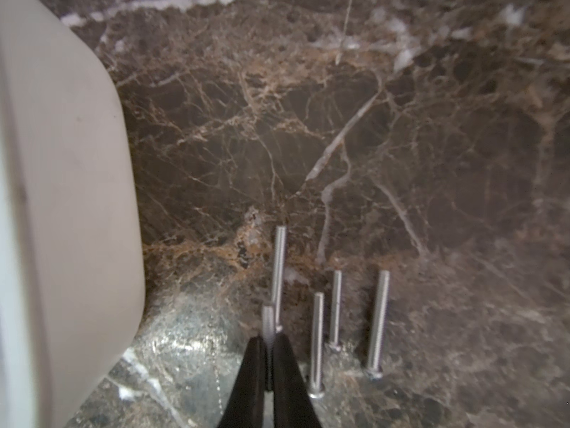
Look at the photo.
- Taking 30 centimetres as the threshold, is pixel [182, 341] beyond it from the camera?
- no
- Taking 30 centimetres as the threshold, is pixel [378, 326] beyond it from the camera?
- no
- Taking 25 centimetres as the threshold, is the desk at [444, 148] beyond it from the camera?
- no
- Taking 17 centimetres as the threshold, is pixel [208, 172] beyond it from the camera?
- no
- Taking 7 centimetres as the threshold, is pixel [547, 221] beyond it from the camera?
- yes
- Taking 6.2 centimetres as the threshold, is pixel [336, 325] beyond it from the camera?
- yes
